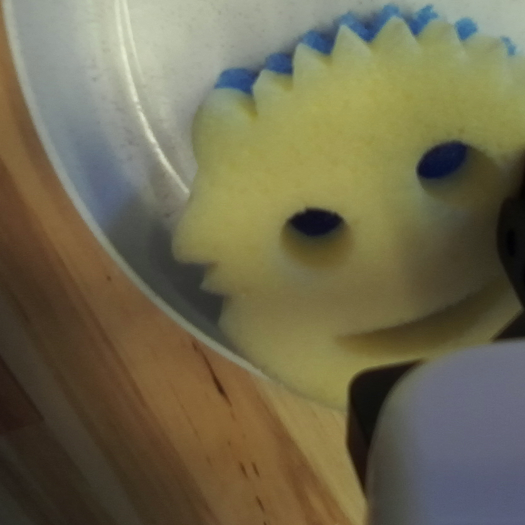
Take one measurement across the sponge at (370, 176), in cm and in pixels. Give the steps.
Physical span ≈ 10.2 cm
Endpoints: (285, 384), (437, 15)
Apparent span = √((437 − 285)² + (384 − 15)²) = 399 px
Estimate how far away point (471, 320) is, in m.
0.170
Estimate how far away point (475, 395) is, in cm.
7.3
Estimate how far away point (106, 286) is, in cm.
21.1
